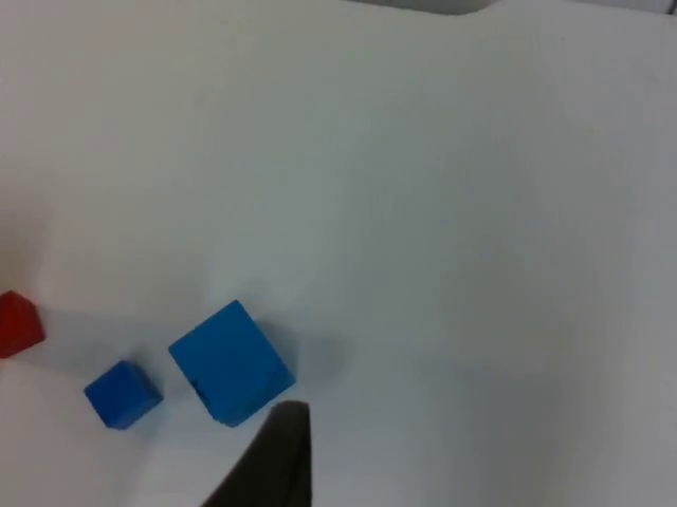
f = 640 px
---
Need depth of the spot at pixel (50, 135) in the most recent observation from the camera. about 473 millimetres
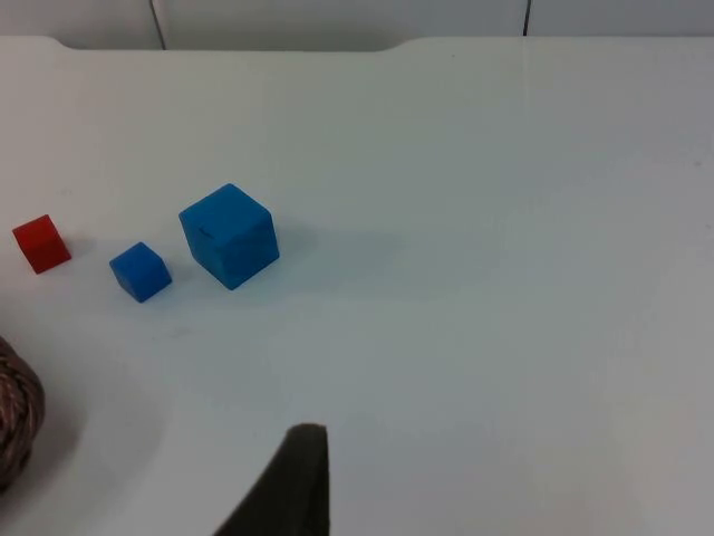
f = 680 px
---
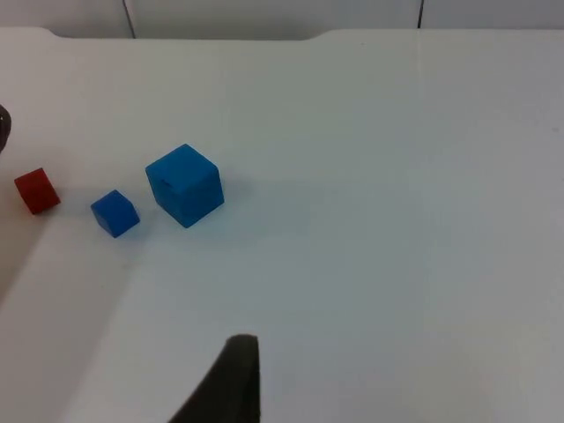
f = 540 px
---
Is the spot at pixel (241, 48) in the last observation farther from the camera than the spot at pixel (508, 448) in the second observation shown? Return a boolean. true
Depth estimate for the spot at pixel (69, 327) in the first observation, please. about 422 millimetres
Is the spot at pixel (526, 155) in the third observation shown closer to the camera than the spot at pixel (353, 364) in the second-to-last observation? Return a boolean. false
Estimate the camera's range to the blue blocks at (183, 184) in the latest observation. about 483 millimetres
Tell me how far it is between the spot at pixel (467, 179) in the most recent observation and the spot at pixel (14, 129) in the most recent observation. about 504 millimetres
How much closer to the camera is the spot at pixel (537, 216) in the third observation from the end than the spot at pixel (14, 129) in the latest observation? 194 millimetres
